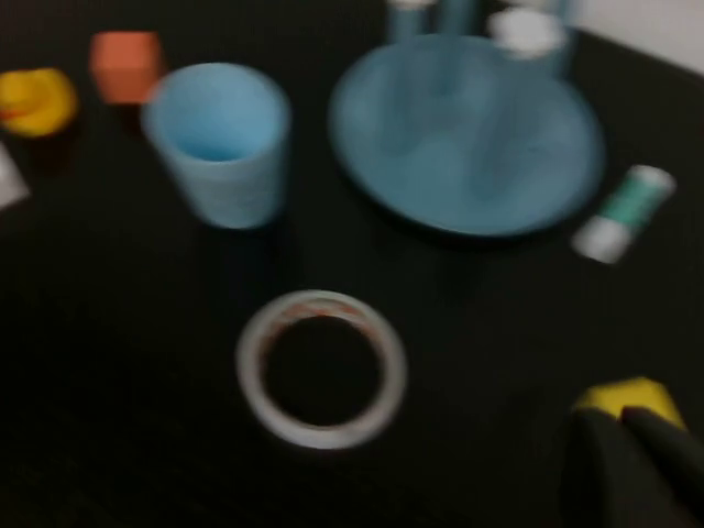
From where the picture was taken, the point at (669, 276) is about 478 mm away.
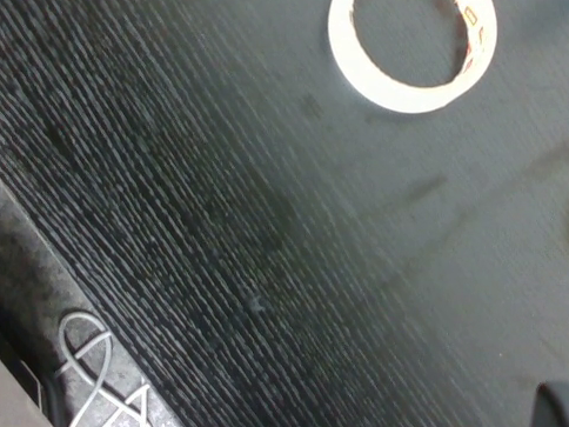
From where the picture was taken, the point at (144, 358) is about 367 mm away.
